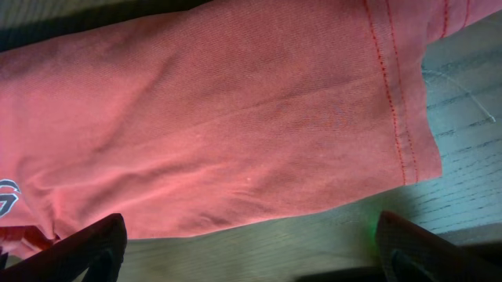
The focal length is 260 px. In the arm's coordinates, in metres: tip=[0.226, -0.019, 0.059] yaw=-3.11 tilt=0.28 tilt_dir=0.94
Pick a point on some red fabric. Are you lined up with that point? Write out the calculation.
Red fabric: at (223, 116)
Spot straight below the gripper: (268, 136)
Offset right in the image ≈ -0.025 m
Offset up in the image ≈ 0.011 m
Image right, in the arm's axes = (cos(yaw), sin(yaw)) = (cos(-3.11), sin(-3.11)) = (-1.000, -0.032)
Image up, in the arm's axes = (-sin(yaw), cos(yaw)) = (0.032, -1.000)
Move = offset right · image right + offset up · image up = -0.025 · (-1.000, -0.032) + 0.011 · (0.032, -1.000) = (0.025, -0.010) m
New position = tip + move = (0.226, -0.019) + (0.025, -0.010) = (0.251, -0.029) m
Distance to move = √(0.025² + (-0.010)²) = 0.027 m
Lined up (within 0.02 m)? 0.027 ≥ 0.02, so no
